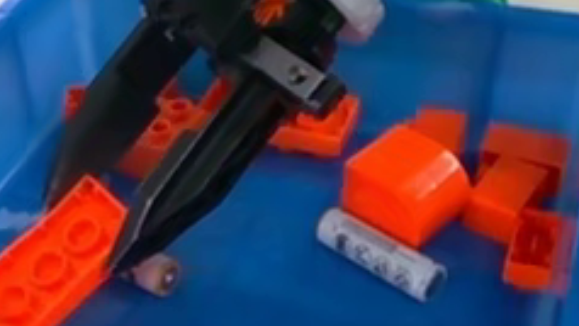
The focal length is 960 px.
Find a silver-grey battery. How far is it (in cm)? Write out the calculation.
Position in the image: (346, 237)
Opposite edges: (319, 220), (435, 286)
Size in pixels = sqrt((435 - 319)^2 + (286 - 220)^2) = 133 px
Real size: about 4.5 cm
Depth = focal length * real size / size in pixels = 960 * 4.5 / 133 = 32.5 cm
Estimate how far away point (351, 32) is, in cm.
29.0
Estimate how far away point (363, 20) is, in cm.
28.0
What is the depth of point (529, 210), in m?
0.313
